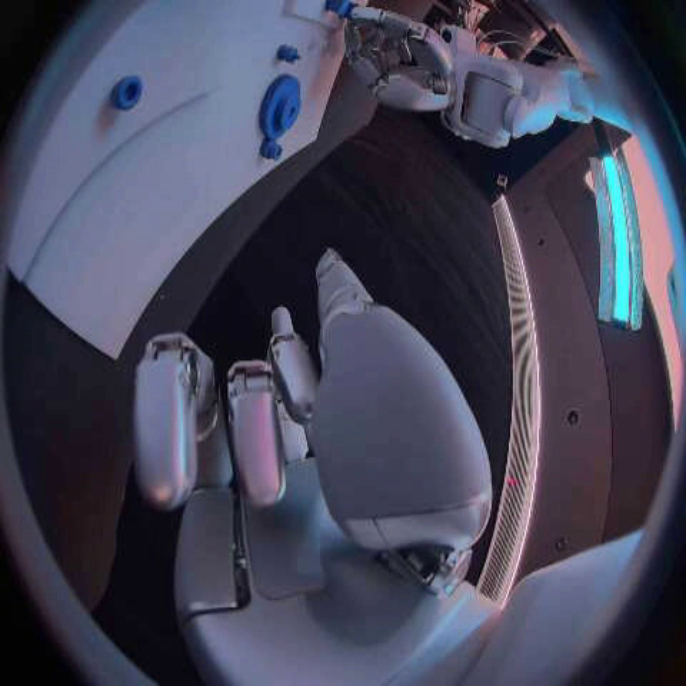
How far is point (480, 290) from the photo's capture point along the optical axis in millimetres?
1089

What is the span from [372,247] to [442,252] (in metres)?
0.54

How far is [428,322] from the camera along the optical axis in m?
0.81

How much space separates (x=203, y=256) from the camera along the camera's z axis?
0.633 feet

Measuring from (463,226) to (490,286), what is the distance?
0.45 meters

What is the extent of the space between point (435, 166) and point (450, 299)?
1338mm

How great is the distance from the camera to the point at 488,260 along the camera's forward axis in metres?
1.29

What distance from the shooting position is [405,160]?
1.20 m

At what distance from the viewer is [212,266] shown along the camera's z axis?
0.22 metres

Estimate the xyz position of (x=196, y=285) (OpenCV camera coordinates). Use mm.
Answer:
(-183, -61, 204)

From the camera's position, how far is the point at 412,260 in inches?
34.28

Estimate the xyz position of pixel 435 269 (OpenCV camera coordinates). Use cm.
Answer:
(52.5, -32.2, 92.9)

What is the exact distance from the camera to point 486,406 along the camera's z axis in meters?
0.84

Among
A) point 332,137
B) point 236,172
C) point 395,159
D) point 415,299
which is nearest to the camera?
point 236,172

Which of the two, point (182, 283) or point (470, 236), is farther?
point (470, 236)

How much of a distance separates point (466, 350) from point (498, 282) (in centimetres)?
92.6

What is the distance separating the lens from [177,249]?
0.14 meters

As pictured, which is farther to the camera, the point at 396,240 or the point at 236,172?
the point at 396,240

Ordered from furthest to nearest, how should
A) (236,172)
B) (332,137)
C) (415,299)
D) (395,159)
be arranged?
1. (395,159)
2. (415,299)
3. (332,137)
4. (236,172)

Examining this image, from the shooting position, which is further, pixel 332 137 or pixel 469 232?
pixel 469 232

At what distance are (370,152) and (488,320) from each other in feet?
3.91

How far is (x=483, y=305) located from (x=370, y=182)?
95.5cm

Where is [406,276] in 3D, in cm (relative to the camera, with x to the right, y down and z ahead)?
(31.5, -24.7, 82.6)
